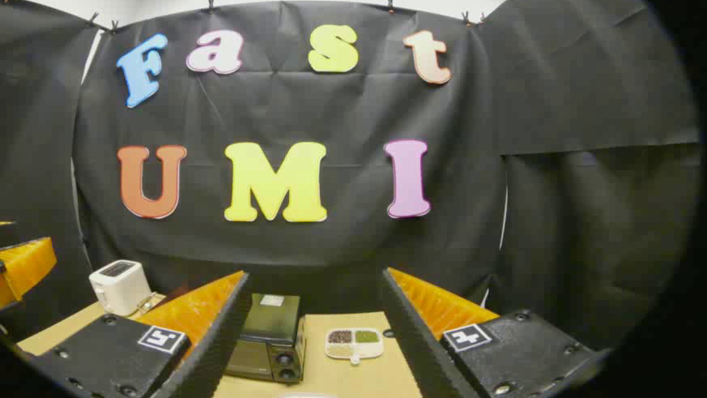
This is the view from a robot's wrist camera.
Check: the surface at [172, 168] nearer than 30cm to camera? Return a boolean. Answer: false
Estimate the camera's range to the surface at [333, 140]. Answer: About 88.1cm from the camera.
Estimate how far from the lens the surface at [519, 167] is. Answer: Maybe 85.3cm.
